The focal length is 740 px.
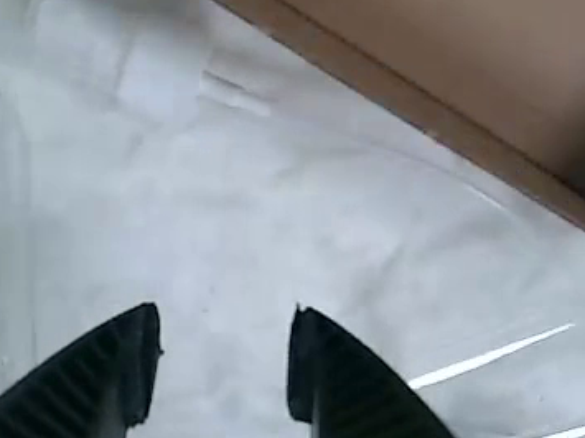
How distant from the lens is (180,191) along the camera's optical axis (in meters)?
0.197

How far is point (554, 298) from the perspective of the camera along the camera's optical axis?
0.215 m

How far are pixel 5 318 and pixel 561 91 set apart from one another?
160 mm

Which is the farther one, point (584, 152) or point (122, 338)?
point (584, 152)

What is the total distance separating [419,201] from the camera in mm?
204

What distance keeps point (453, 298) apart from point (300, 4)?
91mm

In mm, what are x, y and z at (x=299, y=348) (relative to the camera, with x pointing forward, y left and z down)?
(130, -1, 23)

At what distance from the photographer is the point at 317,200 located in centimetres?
20.1

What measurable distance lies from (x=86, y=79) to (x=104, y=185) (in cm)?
2.8

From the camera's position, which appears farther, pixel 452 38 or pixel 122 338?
pixel 452 38

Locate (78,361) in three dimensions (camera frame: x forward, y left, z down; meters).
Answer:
(0.116, 0.035, 0.023)

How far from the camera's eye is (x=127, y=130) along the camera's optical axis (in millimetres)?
189

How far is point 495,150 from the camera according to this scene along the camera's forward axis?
0.182 metres

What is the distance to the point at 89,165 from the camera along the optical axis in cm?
19.1

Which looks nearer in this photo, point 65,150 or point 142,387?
point 142,387

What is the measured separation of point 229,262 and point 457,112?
7.1cm

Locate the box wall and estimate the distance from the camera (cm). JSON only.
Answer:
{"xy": [447, 7], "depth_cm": 18.7}

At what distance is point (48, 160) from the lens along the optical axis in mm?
189
